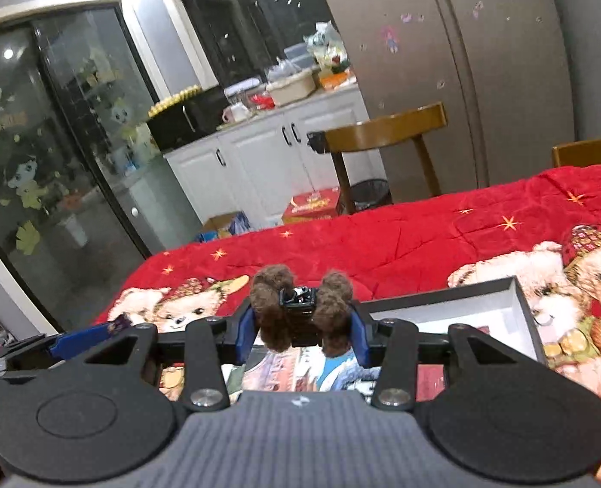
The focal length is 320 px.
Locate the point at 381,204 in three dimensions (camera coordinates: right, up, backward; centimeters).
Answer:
(39.0, 19.0, -150.4)

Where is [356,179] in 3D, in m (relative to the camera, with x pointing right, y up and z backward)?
(0.312, 0.356, -1.740)

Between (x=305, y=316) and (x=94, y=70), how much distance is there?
225.6 centimetres

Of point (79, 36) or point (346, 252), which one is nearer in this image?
point (346, 252)

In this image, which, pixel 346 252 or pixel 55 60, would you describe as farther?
pixel 55 60

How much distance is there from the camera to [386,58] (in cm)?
101.8

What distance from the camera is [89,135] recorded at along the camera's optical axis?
60.51 inches

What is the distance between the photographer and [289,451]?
1.74 inches

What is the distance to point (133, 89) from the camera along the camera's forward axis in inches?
73.39

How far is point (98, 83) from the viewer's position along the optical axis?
5.175 ft

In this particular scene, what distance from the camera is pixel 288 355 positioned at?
1.047 feet

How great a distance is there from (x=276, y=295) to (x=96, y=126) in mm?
2045

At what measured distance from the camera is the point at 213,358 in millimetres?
75

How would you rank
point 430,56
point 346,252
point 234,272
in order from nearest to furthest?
point 346,252 → point 234,272 → point 430,56

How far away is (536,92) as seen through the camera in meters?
0.90

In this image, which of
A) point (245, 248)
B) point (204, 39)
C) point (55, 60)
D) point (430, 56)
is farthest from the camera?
point (204, 39)

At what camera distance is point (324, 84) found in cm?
159.7

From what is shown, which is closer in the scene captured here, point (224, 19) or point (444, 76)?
point (444, 76)

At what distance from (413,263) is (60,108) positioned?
6.388 ft

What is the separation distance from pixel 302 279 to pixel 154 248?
1.84m

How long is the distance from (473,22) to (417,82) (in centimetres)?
34.2

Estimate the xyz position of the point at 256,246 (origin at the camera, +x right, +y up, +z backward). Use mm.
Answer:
(-76, -4, -543)

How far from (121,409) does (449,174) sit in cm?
138.7
